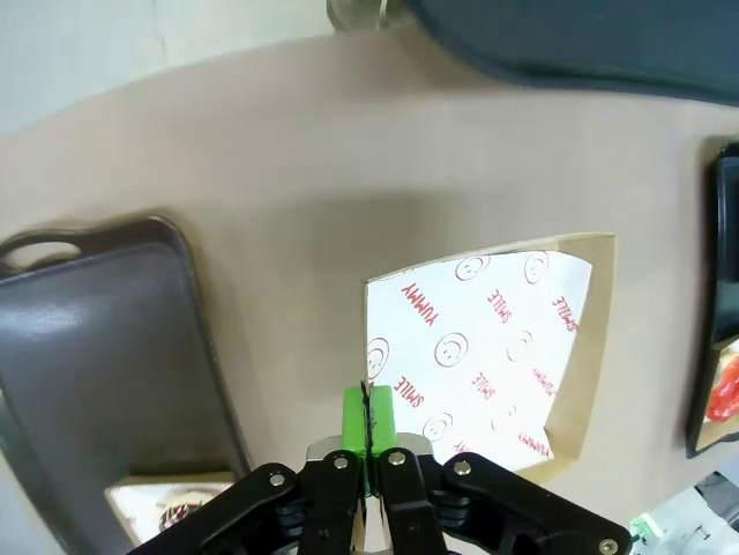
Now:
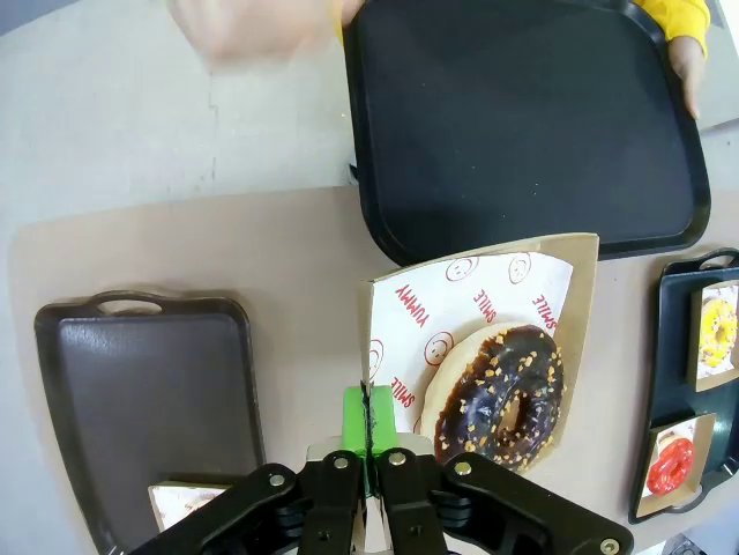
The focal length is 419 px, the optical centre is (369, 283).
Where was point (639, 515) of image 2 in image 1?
[698, 447]
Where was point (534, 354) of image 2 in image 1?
moved
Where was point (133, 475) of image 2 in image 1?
[89, 473]
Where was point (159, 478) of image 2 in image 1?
[119, 472]
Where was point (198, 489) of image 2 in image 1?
[167, 484]
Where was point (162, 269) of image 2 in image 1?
[76, 197]
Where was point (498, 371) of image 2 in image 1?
moved
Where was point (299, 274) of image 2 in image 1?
[257, 171]
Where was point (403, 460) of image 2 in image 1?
on the gripper
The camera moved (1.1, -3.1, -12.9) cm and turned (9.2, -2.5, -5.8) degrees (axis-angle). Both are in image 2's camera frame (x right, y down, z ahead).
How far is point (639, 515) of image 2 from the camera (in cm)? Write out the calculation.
Same point in image 1: (698, 447)
Lens distortion: too large to triangulate
Estimated depth ≈ 44.4 cm
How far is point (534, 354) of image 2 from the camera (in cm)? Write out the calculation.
Same point in image 1: it moved, so can't triangulate
Estimated depth ≈ 17.6 cm
